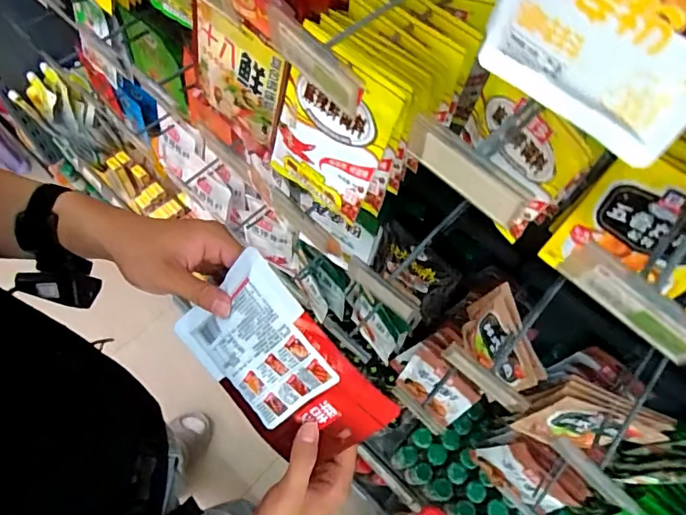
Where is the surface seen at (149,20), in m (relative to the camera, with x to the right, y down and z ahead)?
(-0.310, -0.378, 0.767)

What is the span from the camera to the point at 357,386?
0.366 m

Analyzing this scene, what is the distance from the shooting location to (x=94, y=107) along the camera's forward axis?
1292mm

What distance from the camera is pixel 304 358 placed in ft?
1.216

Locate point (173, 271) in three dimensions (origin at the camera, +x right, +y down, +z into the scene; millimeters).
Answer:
(-140, 12, 388)

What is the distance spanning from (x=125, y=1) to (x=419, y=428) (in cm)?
94.2

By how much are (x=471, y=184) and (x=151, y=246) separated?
25.3 centimetres

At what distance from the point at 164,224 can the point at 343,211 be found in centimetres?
18.6

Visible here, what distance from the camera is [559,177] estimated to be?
434 millimetres

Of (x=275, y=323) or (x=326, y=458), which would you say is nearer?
(x=275, y=323)

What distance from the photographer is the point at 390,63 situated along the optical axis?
1.404ft

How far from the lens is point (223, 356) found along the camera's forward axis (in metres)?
0.409

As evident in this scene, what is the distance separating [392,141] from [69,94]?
1163 mm

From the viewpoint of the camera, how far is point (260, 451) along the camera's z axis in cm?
136.5

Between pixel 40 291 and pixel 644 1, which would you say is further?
pixel 40 291

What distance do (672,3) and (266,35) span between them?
1.208ft

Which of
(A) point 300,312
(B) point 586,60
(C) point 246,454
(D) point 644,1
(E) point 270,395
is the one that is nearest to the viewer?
(D) point 644,1

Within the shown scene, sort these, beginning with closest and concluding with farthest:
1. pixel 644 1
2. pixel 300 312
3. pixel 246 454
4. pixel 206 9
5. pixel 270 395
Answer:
1. pixel 644 1
2. pixel 300 312
3. pixel 270 395
4. pixel 206 9
5. pixel 246 454

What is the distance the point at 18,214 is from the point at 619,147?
0.460 meters

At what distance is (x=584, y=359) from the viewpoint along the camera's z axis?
0.878 m

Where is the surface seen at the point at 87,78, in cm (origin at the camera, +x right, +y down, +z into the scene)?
(-62.7, -43.6, 116.5)

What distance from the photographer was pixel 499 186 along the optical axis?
33.2 cm
